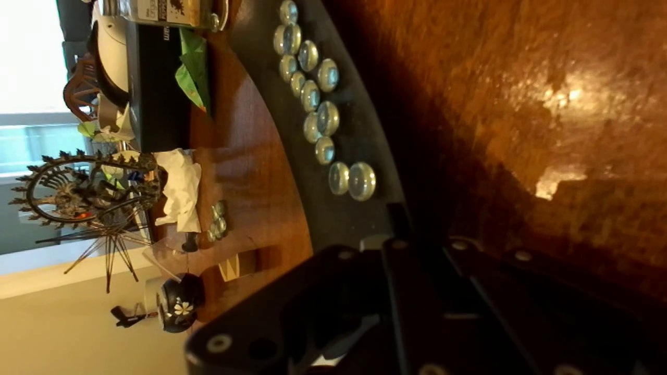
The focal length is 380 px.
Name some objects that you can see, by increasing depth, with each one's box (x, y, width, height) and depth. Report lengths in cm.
- clear glass bead: [349, 162, 28, 39]; 17.5 cm
- clear glass bead: [328, 161, 21, 35]; 19.2 cm
- clear glass bead: [316, 101, 24, 35]; 19.8 cm
- clear glass bead: [317, 58, 22, 34]; 19.9 cm
- clear glass bead: [315, 136, 20, 29]; 20.4 cm
- black curved tray: [230, 0, 179, 252]; 21.3 cm
- clear glass bead: [303, 112, 19, 32]; 21.7 cm
- clear glass bead: [301, 80, 19, 32]; 21.8 cm
- clear glass bead: [298, 40, 21, 32]; 21.9 cm
- clear glass bead: [290, 70, 16, 27]; 23.4 cm
- clear glass bead: [274, 23, 28, 32]; 23.9 cm
- clear glass bead: [279, 55, 19, 27]; 24.4 cm
- green paper: [176, 29, 34, 86]; 41.8 cm
- black box: [126, 22, 65, 131]; 52.8 cm
- white crumpled napkin: [154, 148, 47, 85]; 56.9 cm
- black floral pot: [156, 273, 48, 60]; 60.5 cm
- wooden chair: [63, 54, 37, 67]; 211.1 cm

